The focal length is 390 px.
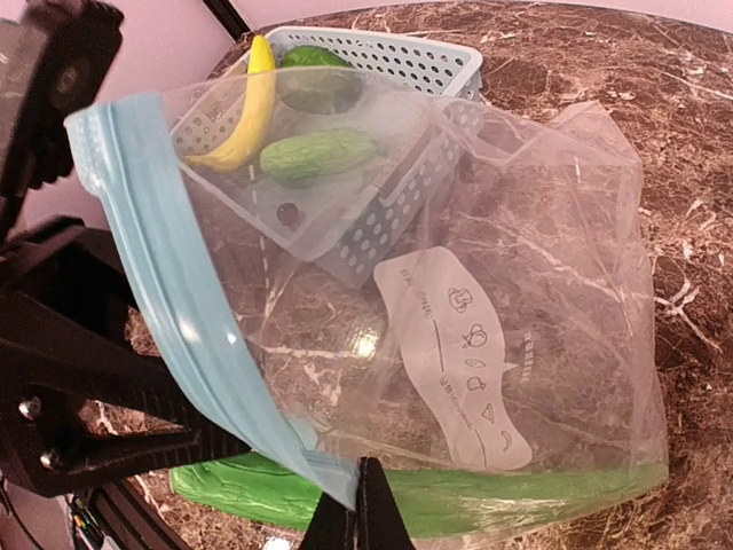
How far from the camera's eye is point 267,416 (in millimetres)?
74

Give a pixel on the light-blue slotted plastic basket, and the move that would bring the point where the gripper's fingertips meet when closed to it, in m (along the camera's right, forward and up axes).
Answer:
[391,52], offset (0.032, 0.231, 0.260)

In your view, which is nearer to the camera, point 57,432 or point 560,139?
point 57,432

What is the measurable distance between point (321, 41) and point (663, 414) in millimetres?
459

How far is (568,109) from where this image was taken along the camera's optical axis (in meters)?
0.301

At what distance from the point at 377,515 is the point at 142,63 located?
2.437ft

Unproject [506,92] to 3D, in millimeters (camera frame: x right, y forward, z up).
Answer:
(148, 336, 179)

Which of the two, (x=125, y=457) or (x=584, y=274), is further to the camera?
(x=584, y=274)

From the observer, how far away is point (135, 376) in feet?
0.271

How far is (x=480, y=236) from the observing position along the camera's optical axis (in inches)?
11.36

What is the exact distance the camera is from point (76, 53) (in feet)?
0.223

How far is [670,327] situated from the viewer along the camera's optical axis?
8.06 inches

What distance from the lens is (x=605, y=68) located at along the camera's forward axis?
302 millimetres

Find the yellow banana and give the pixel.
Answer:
(246,109)

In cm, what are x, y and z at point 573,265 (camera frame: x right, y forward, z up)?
(15.5, 25.0, 0.7)

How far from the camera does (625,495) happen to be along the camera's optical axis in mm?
174

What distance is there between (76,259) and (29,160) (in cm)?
5.0

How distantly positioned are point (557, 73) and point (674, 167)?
0.498 ft

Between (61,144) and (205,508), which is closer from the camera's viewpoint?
(61,144)

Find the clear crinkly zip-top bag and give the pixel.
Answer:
(550, 287)
